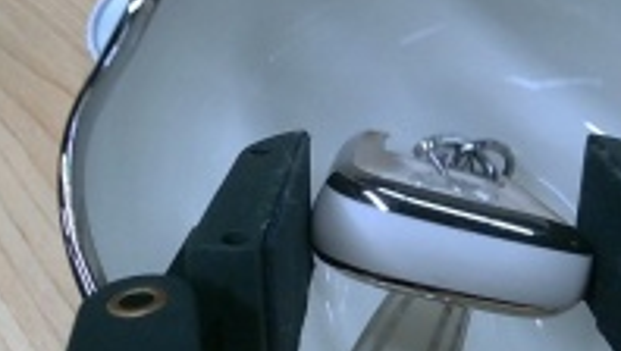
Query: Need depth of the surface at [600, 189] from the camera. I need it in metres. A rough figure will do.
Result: 0.09
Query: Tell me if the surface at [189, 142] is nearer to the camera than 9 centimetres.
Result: no
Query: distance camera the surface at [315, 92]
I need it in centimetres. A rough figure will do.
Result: 16
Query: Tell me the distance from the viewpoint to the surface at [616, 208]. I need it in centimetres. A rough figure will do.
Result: 9
